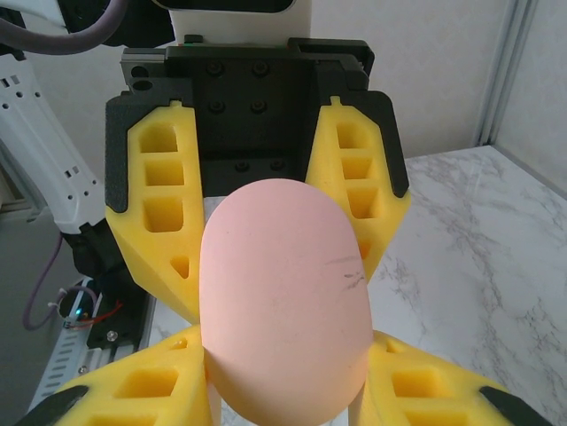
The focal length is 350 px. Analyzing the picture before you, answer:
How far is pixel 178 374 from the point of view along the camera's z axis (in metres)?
0.069

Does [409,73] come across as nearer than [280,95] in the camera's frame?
No

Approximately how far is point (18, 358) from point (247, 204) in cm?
55.3

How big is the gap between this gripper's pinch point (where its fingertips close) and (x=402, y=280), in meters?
0.447

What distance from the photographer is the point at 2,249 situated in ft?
2.143

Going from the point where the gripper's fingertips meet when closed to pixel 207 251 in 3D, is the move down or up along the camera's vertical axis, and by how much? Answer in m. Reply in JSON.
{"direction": "up", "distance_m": 0.027}

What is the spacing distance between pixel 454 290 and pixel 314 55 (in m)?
0.447

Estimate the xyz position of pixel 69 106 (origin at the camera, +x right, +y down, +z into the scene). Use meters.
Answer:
(-0.402, -0.206, 0.651)

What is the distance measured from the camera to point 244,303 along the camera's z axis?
0.253ft

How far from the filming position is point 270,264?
0.081 m

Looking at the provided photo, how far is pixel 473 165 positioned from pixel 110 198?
2.532 ft

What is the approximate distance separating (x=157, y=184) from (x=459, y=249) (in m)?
0.536

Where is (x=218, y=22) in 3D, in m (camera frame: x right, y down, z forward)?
(-0.024, -0.070, 0.126)

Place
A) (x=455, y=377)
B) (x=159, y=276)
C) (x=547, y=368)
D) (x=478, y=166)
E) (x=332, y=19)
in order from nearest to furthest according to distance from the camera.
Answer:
(x=455, y=377), (x=159, y=276), (x=547, y=368), (x=332, y=19), (x=478, y=166)

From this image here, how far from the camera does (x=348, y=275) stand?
0.082 m

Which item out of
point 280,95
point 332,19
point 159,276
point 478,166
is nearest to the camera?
point 159,276

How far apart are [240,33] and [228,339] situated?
11.0cm

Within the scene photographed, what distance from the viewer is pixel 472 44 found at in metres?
0.702

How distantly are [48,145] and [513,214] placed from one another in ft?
2.259

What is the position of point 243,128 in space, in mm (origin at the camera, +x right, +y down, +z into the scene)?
(-16, -35, 141)

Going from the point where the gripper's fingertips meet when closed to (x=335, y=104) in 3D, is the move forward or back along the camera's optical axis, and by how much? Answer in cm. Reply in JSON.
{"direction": "forward", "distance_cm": 2.4}

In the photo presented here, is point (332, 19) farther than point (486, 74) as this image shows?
No

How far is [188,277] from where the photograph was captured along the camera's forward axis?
0.091 m

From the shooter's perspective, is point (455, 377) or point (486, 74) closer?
point (455, 377)

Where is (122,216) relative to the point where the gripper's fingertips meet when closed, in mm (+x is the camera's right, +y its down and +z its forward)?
(-44, -35, 0)

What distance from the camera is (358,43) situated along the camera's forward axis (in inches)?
5.55

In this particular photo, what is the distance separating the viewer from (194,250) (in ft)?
0.306
